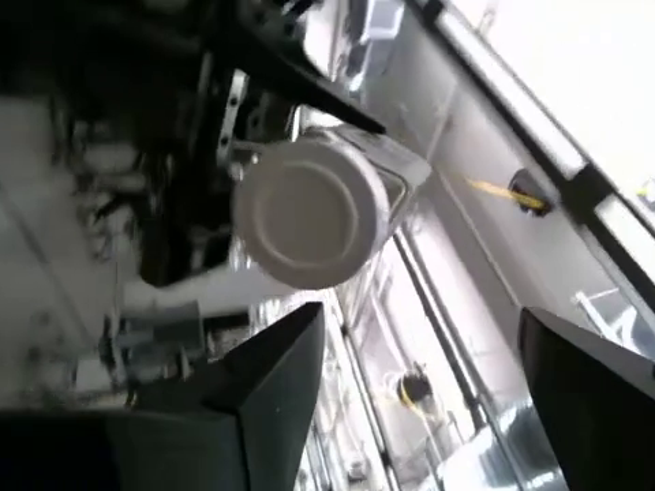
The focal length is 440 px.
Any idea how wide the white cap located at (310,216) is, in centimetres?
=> Best guess: 4.2 cm.
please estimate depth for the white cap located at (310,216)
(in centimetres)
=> 12.7 cm or so.
